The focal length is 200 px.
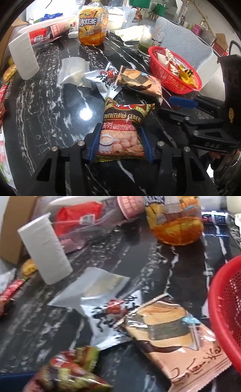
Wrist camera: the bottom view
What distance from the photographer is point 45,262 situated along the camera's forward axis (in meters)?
0.367

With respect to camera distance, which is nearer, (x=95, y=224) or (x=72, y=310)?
(x=72, y=310)

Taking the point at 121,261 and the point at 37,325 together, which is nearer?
the point at 37,325

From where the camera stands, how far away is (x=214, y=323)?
0.109 m

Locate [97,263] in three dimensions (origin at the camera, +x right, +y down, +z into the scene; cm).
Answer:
(-4.4, -6.1, 38.9)

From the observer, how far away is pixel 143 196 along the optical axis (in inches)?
13.58

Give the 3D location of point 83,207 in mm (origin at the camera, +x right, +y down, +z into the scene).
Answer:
(-102, -236, 508)

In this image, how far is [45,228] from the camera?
0.339 m

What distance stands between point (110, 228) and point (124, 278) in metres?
0.294

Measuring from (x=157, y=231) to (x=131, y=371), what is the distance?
0.275 metres

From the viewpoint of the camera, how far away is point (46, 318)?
29.0 cm

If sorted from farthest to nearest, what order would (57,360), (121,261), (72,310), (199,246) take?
(121,261) → (199,246) → (72,310) → (57,360)

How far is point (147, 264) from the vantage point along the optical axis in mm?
320

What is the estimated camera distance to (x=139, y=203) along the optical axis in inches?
21.59

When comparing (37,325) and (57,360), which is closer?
(57,360)

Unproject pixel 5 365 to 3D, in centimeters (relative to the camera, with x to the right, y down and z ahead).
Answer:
(-16.6, 8.6, 24.2)

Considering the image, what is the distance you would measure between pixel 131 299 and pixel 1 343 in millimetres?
236

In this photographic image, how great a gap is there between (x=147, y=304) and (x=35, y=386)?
0.128 meters

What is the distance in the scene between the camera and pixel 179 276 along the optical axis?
0.873 ft

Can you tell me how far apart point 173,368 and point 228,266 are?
0.096 meters

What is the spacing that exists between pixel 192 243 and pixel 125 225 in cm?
26.8

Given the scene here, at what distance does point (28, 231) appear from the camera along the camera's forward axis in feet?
1.078

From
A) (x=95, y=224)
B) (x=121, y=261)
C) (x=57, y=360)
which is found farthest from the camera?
(x=95, y=224)
